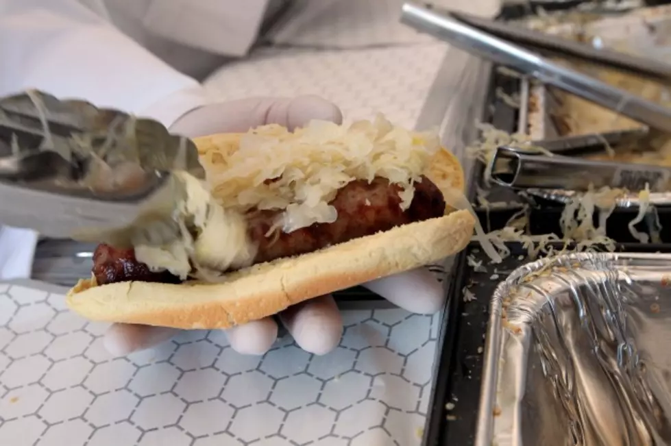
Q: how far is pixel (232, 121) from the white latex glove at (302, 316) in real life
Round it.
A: 14 centimeters
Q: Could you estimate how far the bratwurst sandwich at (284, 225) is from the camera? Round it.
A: 38 centimeters
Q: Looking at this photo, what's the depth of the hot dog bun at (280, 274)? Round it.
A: 37 centimeters
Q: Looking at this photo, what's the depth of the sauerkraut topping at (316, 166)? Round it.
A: 40 centimeters
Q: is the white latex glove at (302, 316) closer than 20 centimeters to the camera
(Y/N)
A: N
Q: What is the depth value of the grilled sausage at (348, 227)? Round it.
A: 38 centimeters
